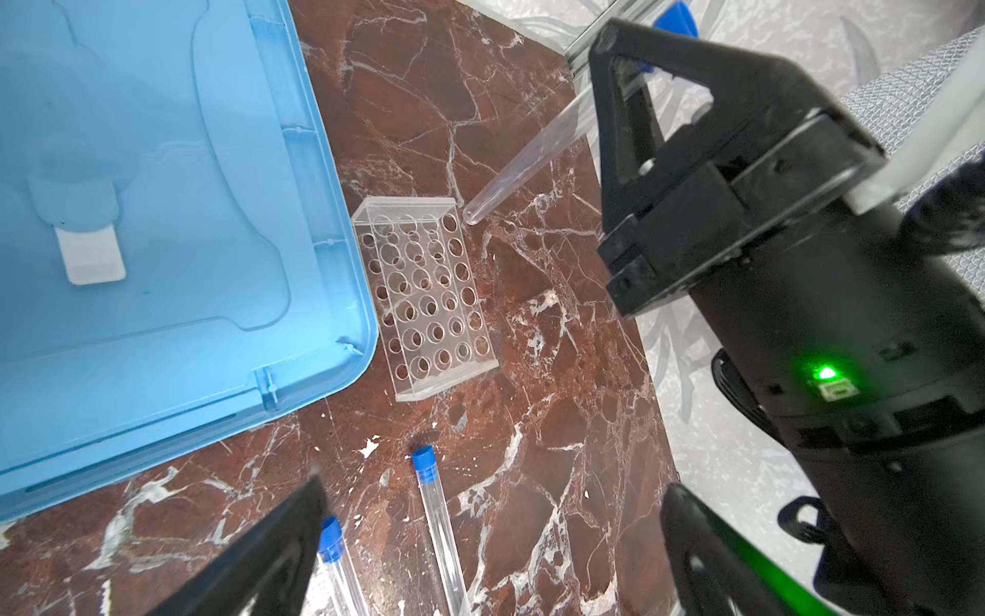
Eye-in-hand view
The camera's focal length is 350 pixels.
Up or down in the image: which way must the blue-capped test tube at pixel column 426, row 465 move to reach the blue lid at pixel column 186, row 306?
Answer:
up
When the blue lid at pixel column 186, row 306 is moved to the blue-capped test tube at pixel column 426, row 465, does it go right or left in the photo?
Answer:
right
